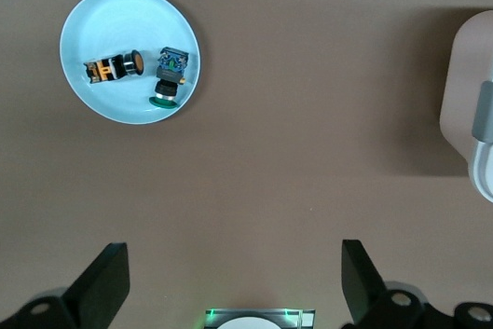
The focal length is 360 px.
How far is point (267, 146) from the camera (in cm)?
54.3
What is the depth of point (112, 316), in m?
0.135
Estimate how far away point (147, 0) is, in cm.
47.0
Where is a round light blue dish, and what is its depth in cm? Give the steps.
Location: (117, 20)
Endpoints: (61, 55), (199, 55)
Size in pixels = 199 − 61 = 138 px
True size ≈ 18.4 cm
Distance = focal length × true size / size in pixels = 360 × 18.4 / 138 = 48.0 cm
